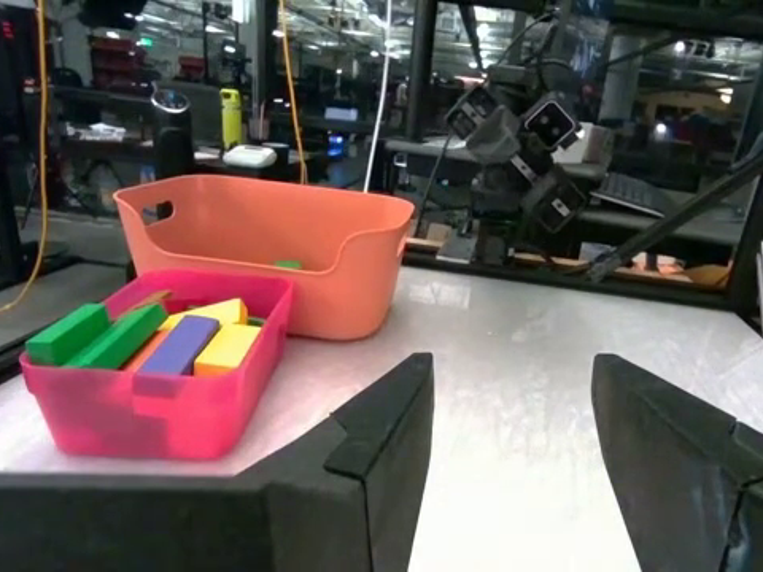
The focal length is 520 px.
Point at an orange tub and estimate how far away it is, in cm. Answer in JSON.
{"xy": [248, 223], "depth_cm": 62.7}
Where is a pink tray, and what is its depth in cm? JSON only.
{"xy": [118, 413], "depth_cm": 30.6}
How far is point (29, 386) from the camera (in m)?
0.294
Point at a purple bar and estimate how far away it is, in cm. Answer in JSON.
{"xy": [170, 363], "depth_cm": 31.5}
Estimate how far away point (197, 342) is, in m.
0.343
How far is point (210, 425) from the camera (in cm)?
31.8
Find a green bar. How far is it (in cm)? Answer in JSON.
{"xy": [64, 339], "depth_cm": 31.4}
